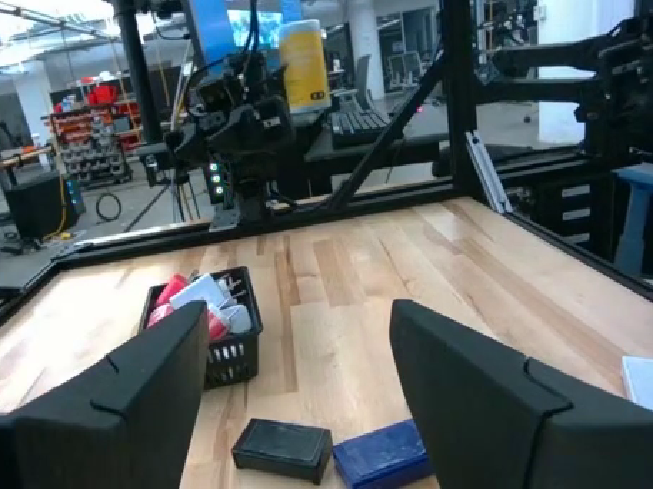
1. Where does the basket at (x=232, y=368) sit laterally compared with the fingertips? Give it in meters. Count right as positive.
-0.035
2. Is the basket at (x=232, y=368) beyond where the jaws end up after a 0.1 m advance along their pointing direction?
yes
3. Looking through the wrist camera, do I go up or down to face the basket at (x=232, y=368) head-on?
down
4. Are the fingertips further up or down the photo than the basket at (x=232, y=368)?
up
